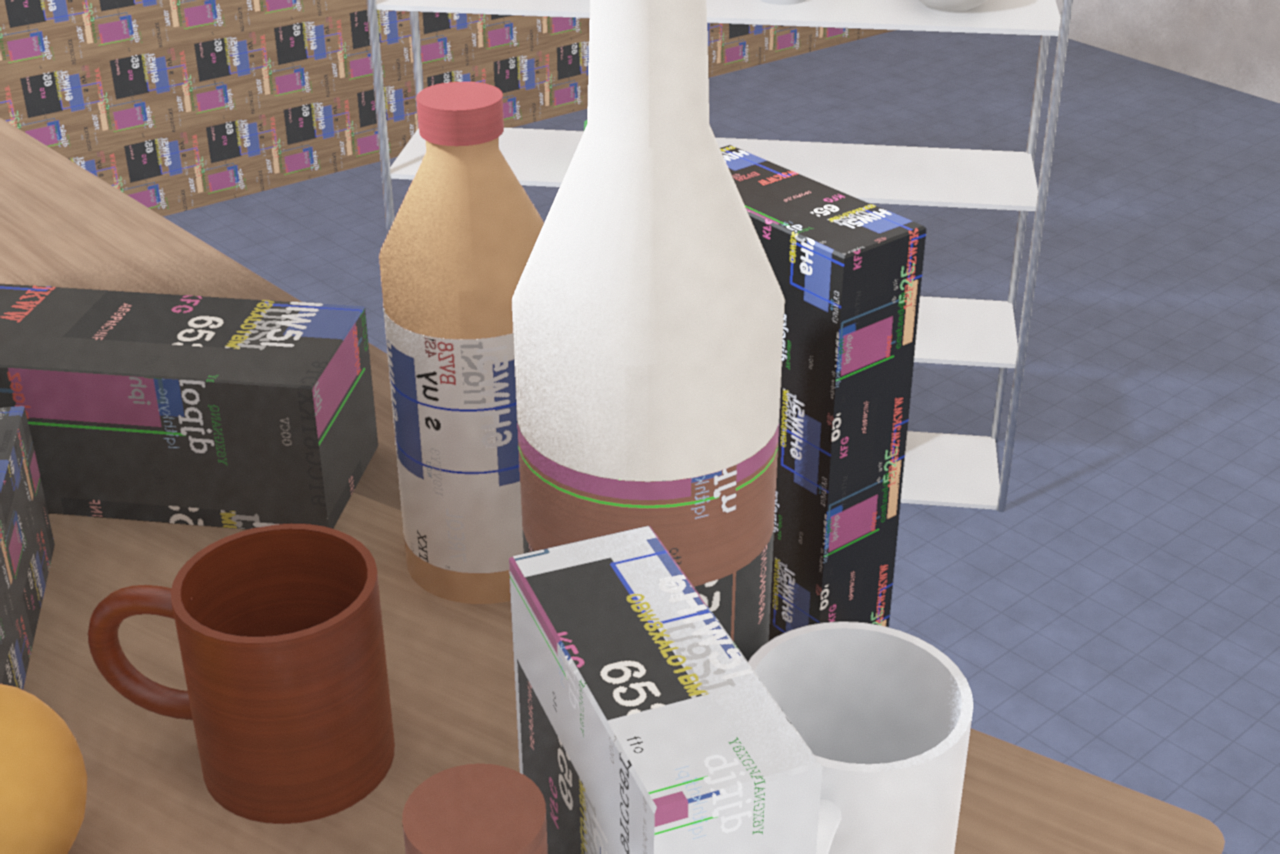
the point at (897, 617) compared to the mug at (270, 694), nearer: mug at (270, 694)
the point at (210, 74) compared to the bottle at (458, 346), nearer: bottle at (458, 346)
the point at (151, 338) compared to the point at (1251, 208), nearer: point at (151, 338)
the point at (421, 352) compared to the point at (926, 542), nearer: point at (421, 352)
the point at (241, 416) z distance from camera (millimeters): 661
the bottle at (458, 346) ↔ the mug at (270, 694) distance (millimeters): 144
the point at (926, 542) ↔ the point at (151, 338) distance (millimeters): 1555
